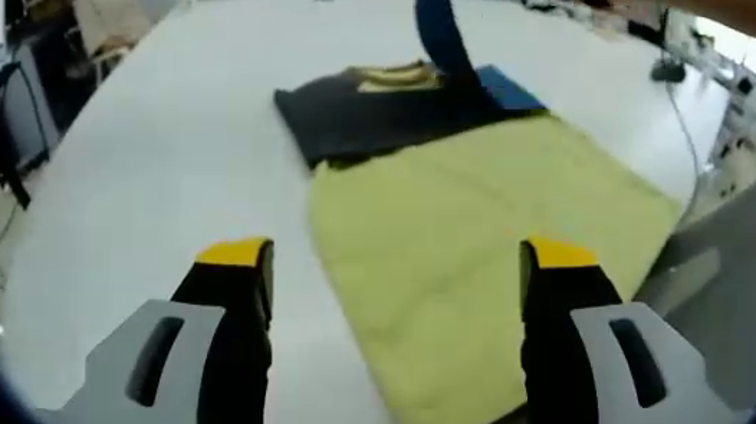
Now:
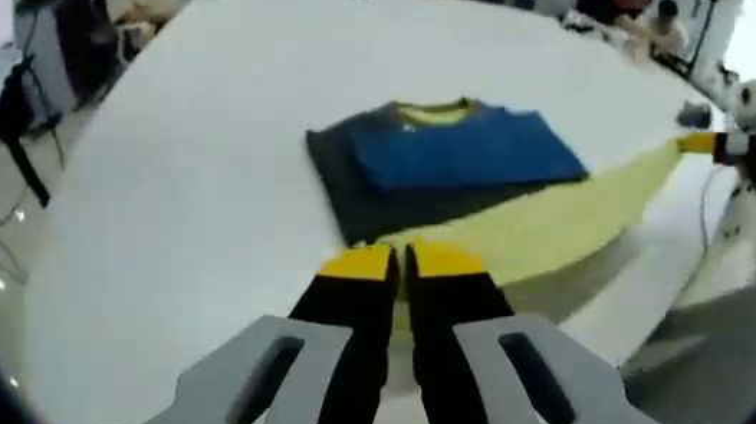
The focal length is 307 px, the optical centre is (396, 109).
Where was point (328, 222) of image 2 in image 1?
[295, 166]
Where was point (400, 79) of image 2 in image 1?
[362, 54]
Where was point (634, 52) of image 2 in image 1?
[601, 24]
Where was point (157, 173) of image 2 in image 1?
[136, 147]
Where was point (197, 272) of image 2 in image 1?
[169, 221]
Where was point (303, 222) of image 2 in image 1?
[271, 168]
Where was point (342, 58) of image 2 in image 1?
[307, 43]
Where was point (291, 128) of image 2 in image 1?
[259, 98]
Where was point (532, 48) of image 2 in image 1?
[493, 24]
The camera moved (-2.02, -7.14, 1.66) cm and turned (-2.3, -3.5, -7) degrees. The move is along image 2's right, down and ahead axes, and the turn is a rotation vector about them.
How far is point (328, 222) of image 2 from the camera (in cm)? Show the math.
In image 1: (295, 166)
Lens distortion: too large to triangulate
Depth by eye ≈ 25.9 cm
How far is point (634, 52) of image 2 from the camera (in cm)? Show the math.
In image 1: (601, 24)
Lens distortion: too large to triangulate
Depth by eye ≈ 127.4 cm
